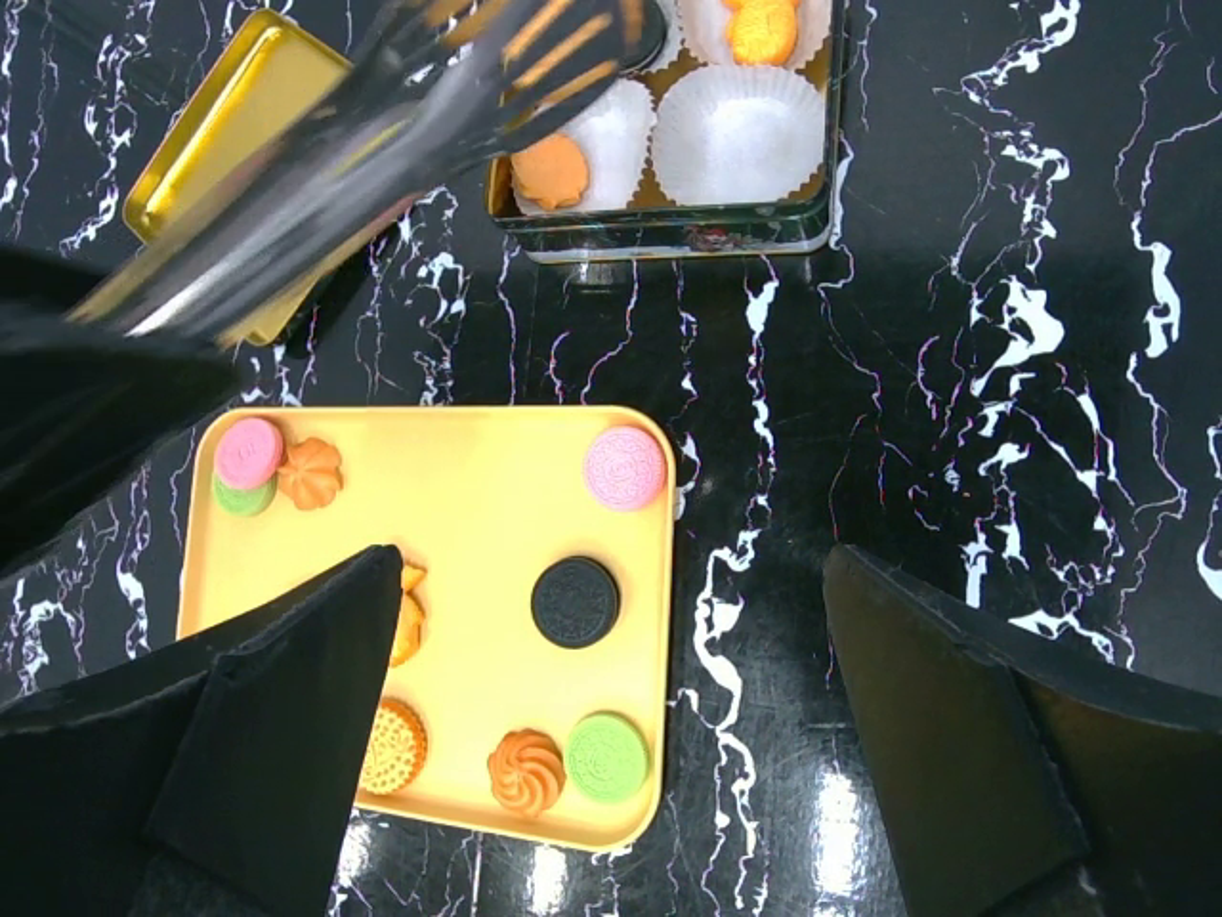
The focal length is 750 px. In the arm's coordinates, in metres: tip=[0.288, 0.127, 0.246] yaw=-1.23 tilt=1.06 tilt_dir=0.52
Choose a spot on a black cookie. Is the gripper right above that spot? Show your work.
Black cookie: at (575, 600)
Where the gripper would land: (763, 579)
Error right in the picture ≈ -0.093 m
Error up in the picture ≈ -0.010 m
Picture right, in the arm's axes = (cos(yaw), sin(yaw)) = (cos(-1.23), sin(-1.23)) = (0.334, -0.942)
Picture up, in the arm's axes = (-sin(yaw), cos(yaw)) = (0.942, 0.334)
Move = error right × picture right + error up × picture up = -0.093 × (0.334, -0.942) + (-0.010) × (0.942, 0.334) = (-0.040, 0.084) m
Goal = tip + move = (0.288, 0.127) + (-0.040, 0.084) = (0.248, 0.211) m
Length of the move = √((-0.040)² + 0.084²) = 0.093 m
Lined up (within 0.02 m)? 0.093 ≥ 0.02, so no
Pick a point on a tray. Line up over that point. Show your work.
Tray: at (478, 488)
Where the gripper would land: (763, 579)
Error right in the picture ≈ -0.153 m
Error up in the picture ≈ 0.052 m
Picture right, in the arm's axes = (cos(yaw), sin(yaw)) = (cos(-1.23), sin(-1.23)) = (0.334, -0.942)
Picture up, in the arm's axes = (-sin(yaw), cos(yaw)) = (0.942, 0.334)
Move = error right × picture right + error up × picture up = -0.153 × (0.334, -0.942) + 0.052 × (0.942, 0.334) = (-0.002, 0.161) m
Goal = tip + move = (0.288, 0.127) + (-0.002, 0.161) = (0.286, 0.288) m
Length of the move = √((-0.002)² + 0.161²) = 0.161 m
Lined up before moving (within 0.02 m)? 0.161 ≥ 0.02, so no
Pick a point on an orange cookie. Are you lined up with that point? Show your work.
Orange cookie: at (312, 482)
Where the gripper would land: (763, 579)
Error right in the picture ≈ -0.257 m
Error up in the picture ≈ 0.059 m
Picture right, in the arm's axes = (cos(yaw), sin(yaw)) = (cos(-1.23), sin(-1.23)) = (0.334, -0.942)
Picture up, in the arm's axes = (-sin(yaw), cos(yaw)) = (0.942, 0.334)
Move = error right × picture right + error up × picture up = -0.257 × (0.334, -0.942) + 0.059 × (0.942, 0.334) = (-0.030, 0.262) m
Goal = tip + move = (0.288, 0.127) + (-0.030, 0.262) = (0.258, 0.389) m
Length of the move = √((-0.030)² + 0.262²) = 0.264 m
Lined up (within 0.02 m)? 0.264 ≥ 0.02, so no
